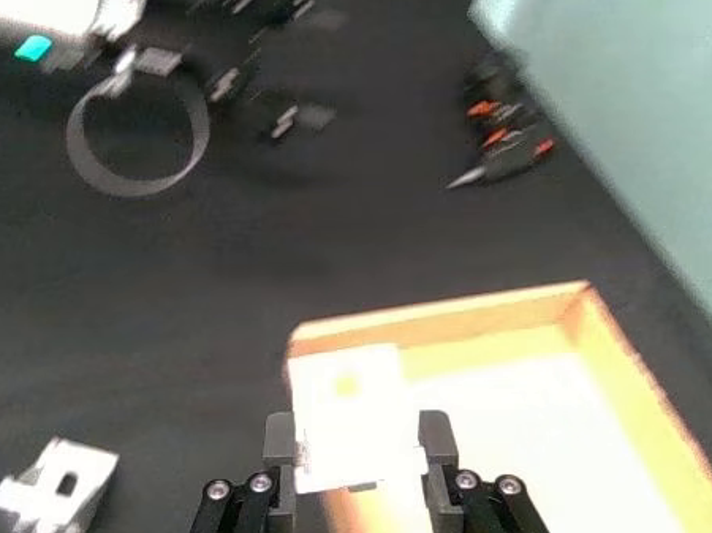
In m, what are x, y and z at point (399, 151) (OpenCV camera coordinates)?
(0.036, -0.098, 0.528)

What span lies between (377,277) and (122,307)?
6.69 inches

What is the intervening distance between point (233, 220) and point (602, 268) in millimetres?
284

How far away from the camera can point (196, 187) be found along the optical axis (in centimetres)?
44.6

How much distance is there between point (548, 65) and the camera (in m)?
1.030

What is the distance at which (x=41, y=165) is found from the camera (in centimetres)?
42.4

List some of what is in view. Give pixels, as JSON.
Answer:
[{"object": "bracket", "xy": [344, 408]}]

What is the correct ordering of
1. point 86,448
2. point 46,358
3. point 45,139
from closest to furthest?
point 86,448 < point 46,358 < point 45,139

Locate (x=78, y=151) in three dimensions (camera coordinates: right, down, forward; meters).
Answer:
(-0.204, -0.085, 0.439)

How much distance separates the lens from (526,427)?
0.390 meters

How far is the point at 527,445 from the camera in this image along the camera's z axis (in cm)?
38.2

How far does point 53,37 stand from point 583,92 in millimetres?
825

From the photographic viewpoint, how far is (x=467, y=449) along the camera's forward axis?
370mm

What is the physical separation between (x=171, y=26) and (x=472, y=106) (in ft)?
0.935

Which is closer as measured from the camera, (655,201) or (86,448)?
(86,448)

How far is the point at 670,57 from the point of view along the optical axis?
2.674ft

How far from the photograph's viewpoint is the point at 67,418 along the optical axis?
32.3 cm

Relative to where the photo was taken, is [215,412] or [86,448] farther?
[215,412]
